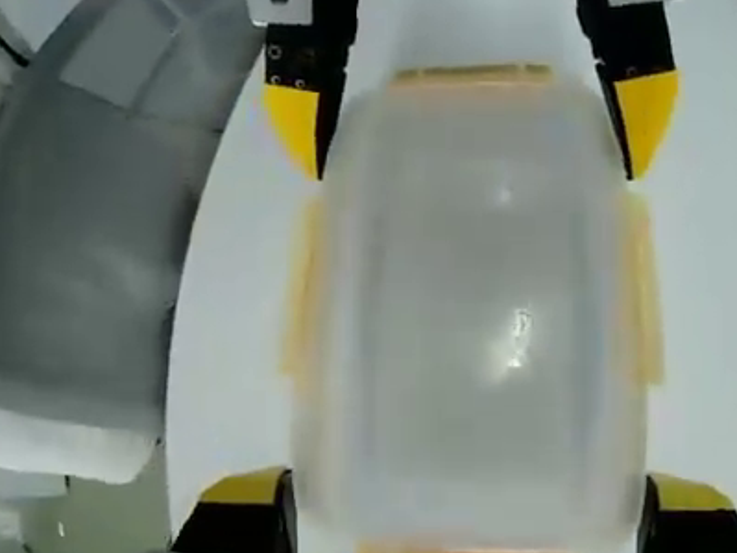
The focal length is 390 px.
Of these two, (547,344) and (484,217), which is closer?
(547,344)

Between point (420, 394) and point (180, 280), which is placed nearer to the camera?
point (420, 394)

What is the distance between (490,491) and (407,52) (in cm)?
27.2

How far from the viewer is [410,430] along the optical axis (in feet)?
0.442

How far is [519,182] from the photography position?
0.153 m

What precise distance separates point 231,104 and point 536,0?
0.884ft

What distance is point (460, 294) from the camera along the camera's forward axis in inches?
5.75

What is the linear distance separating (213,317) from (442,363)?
0.497ft

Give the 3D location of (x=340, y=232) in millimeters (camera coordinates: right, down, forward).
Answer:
(-12, -19, 167)

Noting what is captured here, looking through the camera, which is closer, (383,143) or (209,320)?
(383,143)

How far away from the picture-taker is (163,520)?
19.8 centimetres

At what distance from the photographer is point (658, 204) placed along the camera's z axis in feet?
0.536

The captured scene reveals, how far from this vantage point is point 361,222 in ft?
0.544

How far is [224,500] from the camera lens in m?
0.081

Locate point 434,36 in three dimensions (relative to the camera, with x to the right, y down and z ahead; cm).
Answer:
(3.9, -17.9, 24.9)

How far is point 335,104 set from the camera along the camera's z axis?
128 mm

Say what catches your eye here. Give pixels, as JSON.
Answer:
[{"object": "grey chair", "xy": [76, 224]}, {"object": "clear plastic container", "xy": [473, 337]}]

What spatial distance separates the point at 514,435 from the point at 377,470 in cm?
5.2
